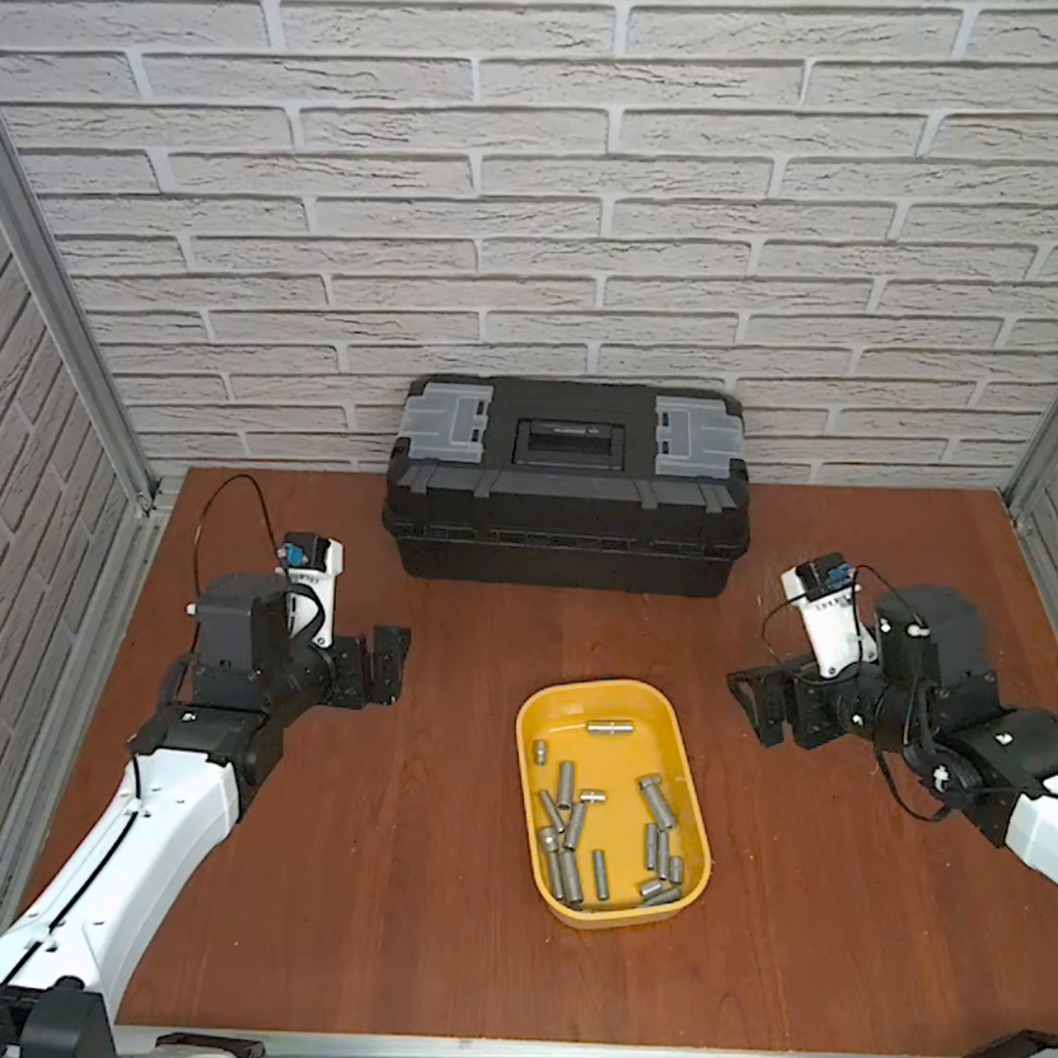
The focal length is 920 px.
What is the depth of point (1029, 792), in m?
0.54
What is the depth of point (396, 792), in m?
0.97
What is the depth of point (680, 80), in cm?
87.1
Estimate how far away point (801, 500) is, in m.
1.23
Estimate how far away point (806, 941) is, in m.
0.87
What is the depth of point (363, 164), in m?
0.94
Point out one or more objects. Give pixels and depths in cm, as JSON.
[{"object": "black plastic toolbox", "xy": [509, 482], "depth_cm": 100.6}]
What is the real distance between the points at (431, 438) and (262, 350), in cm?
25.6
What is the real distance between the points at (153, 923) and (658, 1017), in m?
0.49
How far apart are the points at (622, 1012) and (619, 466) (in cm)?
54.5
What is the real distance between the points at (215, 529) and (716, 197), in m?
0.73
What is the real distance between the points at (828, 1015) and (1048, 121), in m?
0.88
